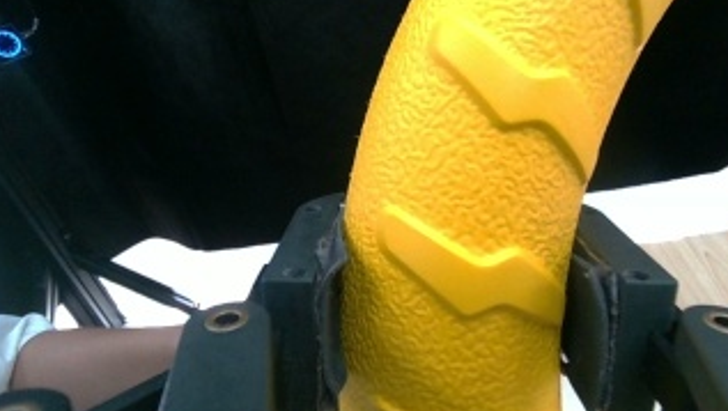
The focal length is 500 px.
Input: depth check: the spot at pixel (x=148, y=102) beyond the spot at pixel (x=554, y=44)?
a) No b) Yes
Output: b
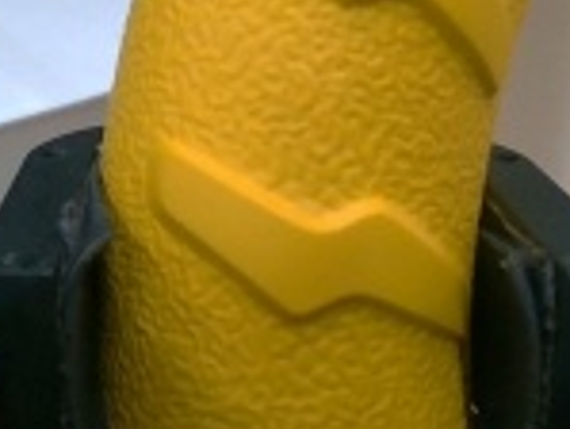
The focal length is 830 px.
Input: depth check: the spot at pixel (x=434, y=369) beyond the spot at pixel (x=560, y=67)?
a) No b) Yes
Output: a
